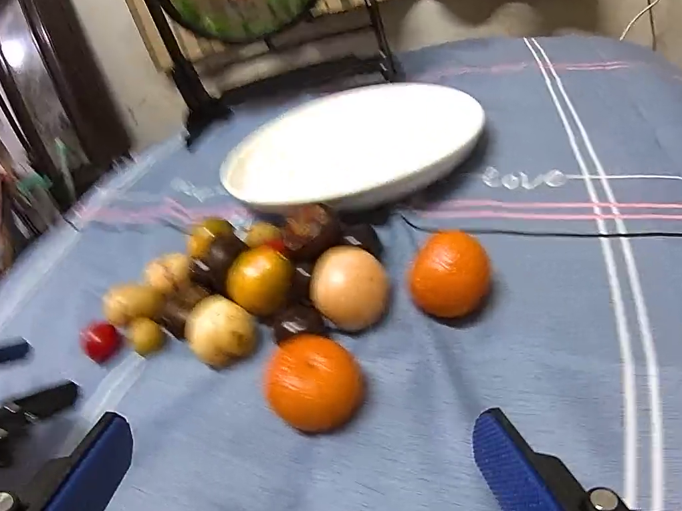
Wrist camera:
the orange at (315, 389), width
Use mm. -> 47 millimetres
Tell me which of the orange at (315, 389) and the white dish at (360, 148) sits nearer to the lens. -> The orange
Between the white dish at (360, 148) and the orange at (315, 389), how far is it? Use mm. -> 297 millimetres
